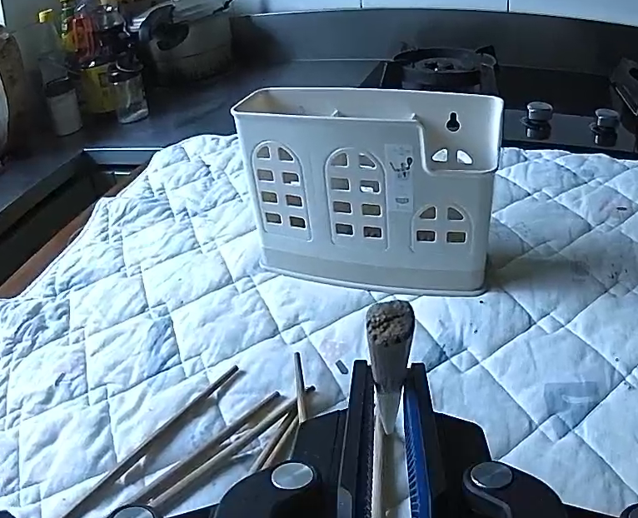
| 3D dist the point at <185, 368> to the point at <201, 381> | 22 millimetres |
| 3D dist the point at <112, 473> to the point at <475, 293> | 295 millimetres |
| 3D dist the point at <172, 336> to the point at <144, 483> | 134 millimetres |
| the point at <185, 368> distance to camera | 361 millimetres |
